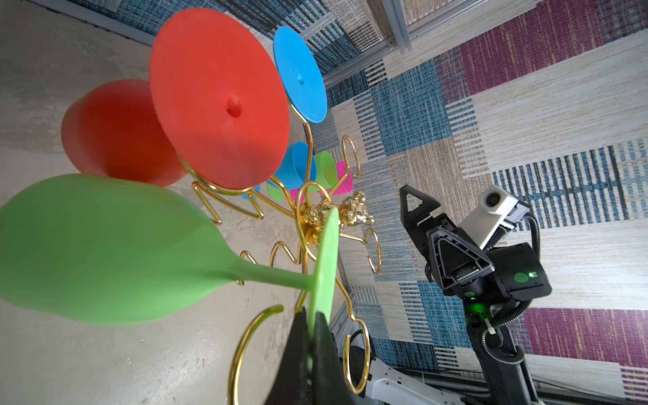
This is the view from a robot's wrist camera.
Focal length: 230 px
Along the camera's viewing axis, point (277, 324) is 0.526 meters out.
Between point (191, 130) and point (411, 297), the distance is 0.863 meters.
Point (277, 324) and point (482, 362) sit about 0.394 meters from each other.
From where the picture was taken, point (191, 130) is about 0.099 meters away.
The actual distance between point (469, 32) and point (50, 28) is close to 0.847 meters.
